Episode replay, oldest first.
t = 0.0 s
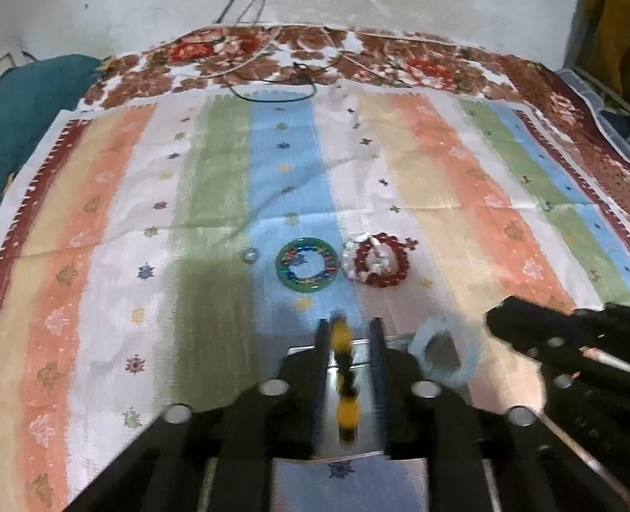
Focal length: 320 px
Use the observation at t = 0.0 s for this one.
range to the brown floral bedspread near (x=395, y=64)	72.9 centimeters.
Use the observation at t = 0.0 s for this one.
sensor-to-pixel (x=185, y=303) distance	31.9 centimeters.
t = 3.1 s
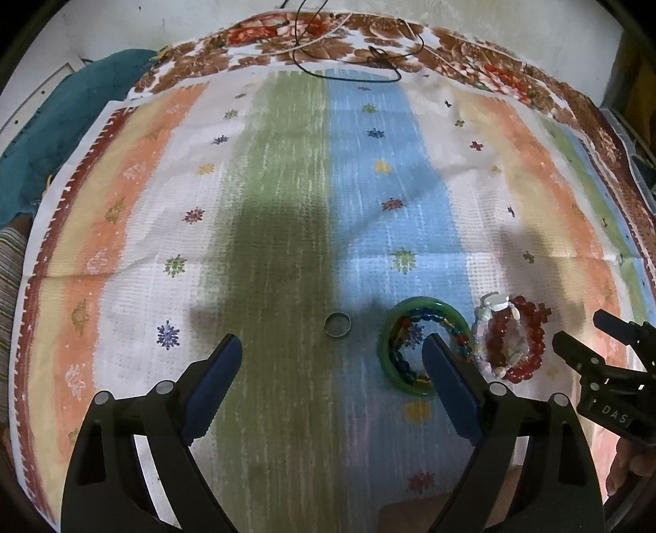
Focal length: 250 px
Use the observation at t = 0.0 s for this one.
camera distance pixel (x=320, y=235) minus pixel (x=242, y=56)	-32.5 centimeters.
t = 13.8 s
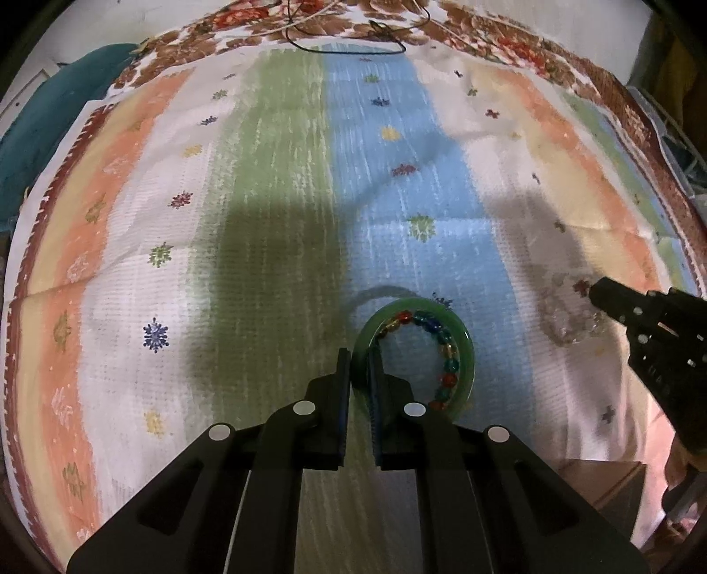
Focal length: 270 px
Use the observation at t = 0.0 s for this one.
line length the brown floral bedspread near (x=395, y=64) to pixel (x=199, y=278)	75.7 centimeters.
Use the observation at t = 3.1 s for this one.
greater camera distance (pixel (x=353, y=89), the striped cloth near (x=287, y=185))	Pixel (x=353, y=89).
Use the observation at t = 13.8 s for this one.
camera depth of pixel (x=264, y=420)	13.1 centimeters.
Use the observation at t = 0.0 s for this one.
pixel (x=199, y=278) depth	34.0 centimeters.
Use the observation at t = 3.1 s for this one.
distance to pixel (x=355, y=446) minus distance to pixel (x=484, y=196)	-8.6 centimeters.
